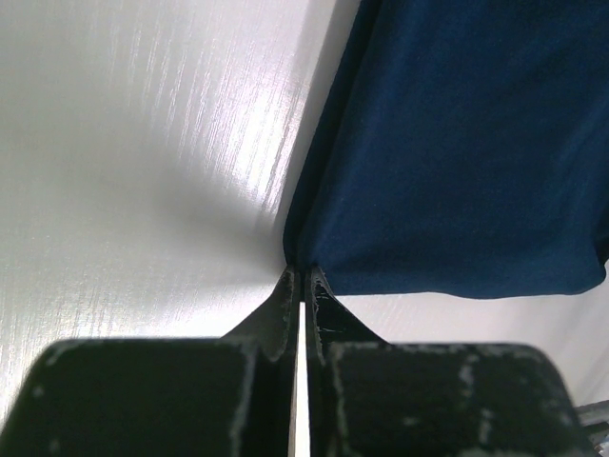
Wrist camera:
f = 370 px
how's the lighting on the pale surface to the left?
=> soft shadow with a shiny glare
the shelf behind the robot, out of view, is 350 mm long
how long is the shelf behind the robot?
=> 350 mm
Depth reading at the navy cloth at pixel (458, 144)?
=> I'd estimate 15.7 centimeters.
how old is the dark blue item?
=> i can't tell its age from a photo.
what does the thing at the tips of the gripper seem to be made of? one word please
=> fabric
